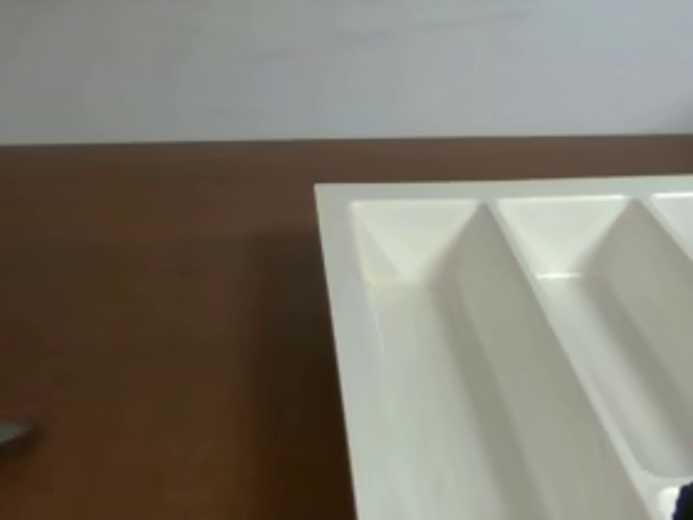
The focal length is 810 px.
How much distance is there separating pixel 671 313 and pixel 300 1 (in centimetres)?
33.1

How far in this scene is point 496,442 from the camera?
352mm

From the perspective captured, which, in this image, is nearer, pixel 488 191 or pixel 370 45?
pixel 488 191

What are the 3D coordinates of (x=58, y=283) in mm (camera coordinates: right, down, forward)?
(-162, 13, 441)

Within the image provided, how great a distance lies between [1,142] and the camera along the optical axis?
0.597 meters

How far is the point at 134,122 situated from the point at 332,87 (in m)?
0.152

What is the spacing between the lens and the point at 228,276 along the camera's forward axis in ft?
1.489

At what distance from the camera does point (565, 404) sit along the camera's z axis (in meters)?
0.319

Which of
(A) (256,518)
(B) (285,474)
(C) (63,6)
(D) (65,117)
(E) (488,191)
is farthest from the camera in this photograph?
(D) (65,117)

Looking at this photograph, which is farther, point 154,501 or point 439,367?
point 439,367

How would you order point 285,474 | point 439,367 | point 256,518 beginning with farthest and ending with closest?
point 439,367, point 285,474, point 256,518

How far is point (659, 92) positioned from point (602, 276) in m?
0.236

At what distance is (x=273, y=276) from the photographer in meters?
0.455

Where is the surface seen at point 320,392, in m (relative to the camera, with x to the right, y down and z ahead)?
(-0.012, 0.061, 0.372)

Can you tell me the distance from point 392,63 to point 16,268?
0.306 metres

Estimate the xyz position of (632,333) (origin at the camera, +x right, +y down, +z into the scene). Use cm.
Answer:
(14.6, 3.7, 42.3)

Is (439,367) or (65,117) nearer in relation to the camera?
(439,367)

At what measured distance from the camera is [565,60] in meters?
0.606

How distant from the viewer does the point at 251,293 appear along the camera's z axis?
1.442 feet

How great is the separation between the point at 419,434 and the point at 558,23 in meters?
0.366

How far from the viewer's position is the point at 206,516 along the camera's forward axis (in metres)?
0.309

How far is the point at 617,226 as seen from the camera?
448 millimetres

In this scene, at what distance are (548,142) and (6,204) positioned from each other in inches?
15.61
